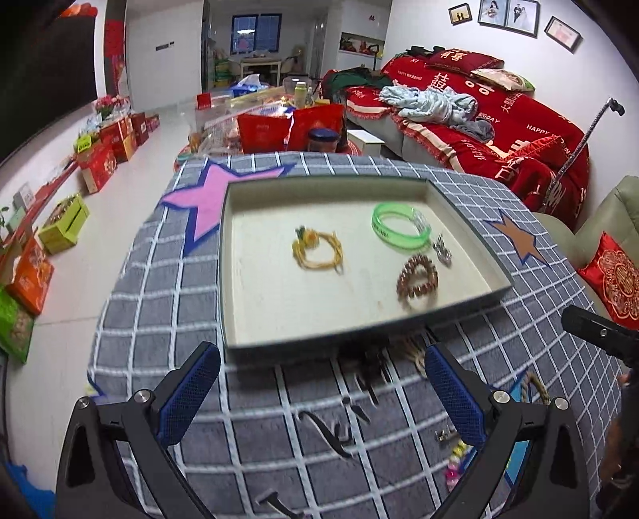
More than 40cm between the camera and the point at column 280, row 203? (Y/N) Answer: N
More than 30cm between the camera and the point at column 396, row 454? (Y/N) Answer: N
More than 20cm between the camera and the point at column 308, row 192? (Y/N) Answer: Y
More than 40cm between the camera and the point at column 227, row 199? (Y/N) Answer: N
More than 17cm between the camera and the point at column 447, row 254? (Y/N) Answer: Y
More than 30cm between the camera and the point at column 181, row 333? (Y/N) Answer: N
